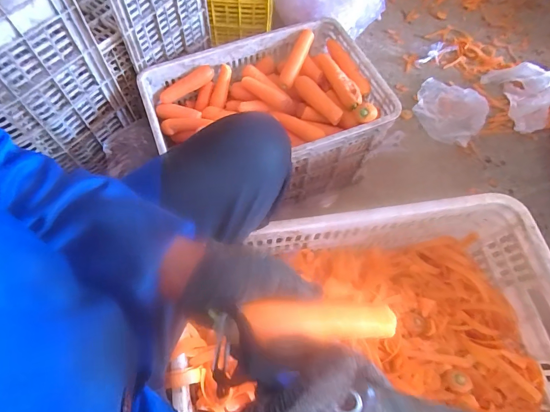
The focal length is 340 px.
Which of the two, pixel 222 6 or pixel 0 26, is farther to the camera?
pixel 222 6

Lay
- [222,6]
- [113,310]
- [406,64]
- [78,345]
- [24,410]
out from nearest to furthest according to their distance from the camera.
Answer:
[24,410] → [78,345] → [113,310] → [222,6] → [406,64]

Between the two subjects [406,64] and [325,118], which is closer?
[325,118]

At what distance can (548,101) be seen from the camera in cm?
116.0

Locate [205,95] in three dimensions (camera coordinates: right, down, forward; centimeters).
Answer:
(-18.6, -29.0, 89.9)

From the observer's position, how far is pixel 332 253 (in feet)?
2.309

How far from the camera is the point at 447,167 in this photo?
106.5 centimetres

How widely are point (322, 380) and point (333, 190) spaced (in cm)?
76.7

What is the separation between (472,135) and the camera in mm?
1100

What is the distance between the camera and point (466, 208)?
635mm

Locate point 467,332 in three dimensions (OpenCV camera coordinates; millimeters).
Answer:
(346, 230, 656)

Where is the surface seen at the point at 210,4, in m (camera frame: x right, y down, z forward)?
(-0.195, -0.603, 1.022)

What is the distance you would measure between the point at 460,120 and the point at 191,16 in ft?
2.785

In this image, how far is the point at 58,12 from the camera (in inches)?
23.64

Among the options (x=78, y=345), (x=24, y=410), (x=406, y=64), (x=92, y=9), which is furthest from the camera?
(x=406, y=64)

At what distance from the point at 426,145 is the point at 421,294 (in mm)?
559

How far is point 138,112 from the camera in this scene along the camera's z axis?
90.0 centimetres

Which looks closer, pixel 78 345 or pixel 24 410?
pixel 24 410

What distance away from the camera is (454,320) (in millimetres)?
667

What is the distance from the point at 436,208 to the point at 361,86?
0.366 metres

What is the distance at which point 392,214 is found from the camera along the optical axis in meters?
0.608

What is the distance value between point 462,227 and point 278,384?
615mm

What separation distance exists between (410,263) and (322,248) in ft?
0.650
